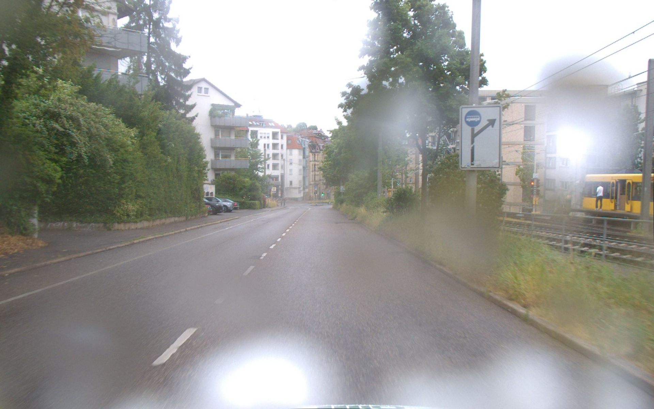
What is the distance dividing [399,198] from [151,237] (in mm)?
10608

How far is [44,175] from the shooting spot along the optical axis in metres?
16.9

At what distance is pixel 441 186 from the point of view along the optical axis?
47.9ft

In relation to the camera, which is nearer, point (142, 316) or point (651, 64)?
point (142, 316)

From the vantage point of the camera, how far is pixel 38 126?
20.8 metres

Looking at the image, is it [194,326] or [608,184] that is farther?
[608,184]

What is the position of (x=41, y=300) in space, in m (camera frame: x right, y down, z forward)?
(-4.46, 1.45, 8.45)

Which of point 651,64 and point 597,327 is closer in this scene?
point 597,327

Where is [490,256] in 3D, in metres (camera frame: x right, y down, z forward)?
(2.90, 0.96, 10.07)

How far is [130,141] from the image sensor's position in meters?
24.6

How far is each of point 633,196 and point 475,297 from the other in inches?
1299

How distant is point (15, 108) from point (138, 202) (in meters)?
9.95

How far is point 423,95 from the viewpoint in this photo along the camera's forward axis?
17.6 meters

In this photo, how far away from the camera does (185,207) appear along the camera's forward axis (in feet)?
111

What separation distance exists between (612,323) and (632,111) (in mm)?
48320

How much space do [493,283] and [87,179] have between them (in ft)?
61.0

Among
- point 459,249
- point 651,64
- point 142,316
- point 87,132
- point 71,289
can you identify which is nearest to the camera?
point 142,316

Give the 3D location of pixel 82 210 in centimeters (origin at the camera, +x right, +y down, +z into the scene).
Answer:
(-1018, 34, 2241)

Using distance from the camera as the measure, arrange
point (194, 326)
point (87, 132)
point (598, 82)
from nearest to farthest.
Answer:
point (194, 326) < point (87, 132) < point (598, 82)

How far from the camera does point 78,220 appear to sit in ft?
73.3

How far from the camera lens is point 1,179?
1655 centimetres

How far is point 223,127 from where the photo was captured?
77.9 meters

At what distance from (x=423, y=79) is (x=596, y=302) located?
13735 mm
